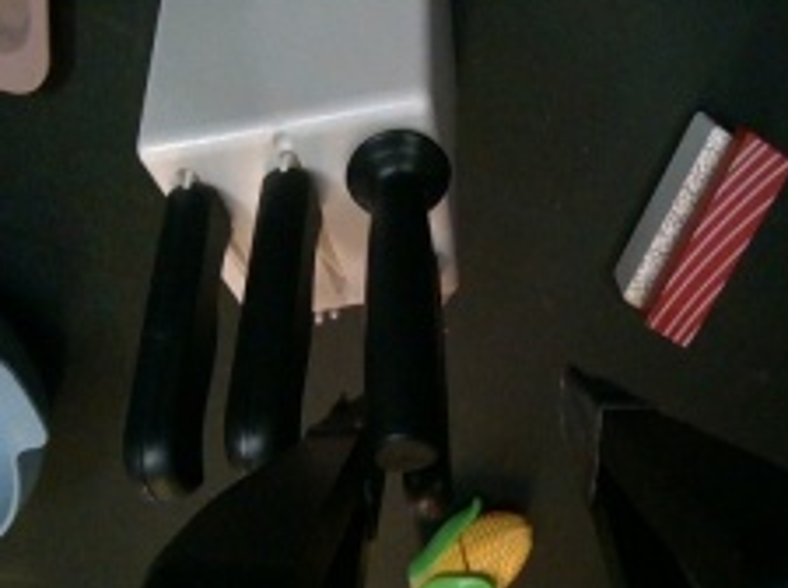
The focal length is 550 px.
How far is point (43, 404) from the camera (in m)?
0.269
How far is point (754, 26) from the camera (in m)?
0.234
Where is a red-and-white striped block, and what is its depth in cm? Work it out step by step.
Pixel: (758, 173)
Endpoints: (695, 228), (745, 253)
Apparent span = √((745 − 695)² + (253 − 228)²) = 56 px
True span ≈ 2.5 cm
Distance = focal length × true span / apparent span = 550 × 2.5 / 56 = 24.6 cm
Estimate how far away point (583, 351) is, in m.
0.298
